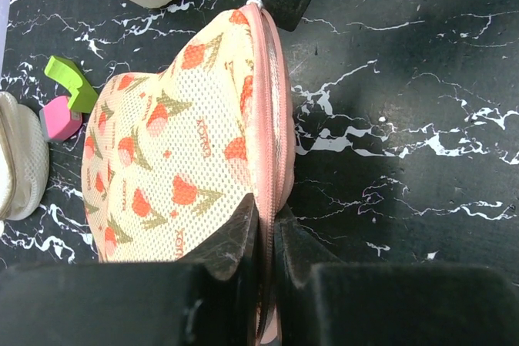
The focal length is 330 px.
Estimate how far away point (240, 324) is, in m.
0.069
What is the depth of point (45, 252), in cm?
42.3
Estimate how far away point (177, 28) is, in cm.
32.9
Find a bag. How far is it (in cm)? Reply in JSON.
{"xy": [1, 145], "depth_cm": 37.6}
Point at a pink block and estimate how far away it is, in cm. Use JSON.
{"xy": [60, 119], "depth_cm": 38.4}
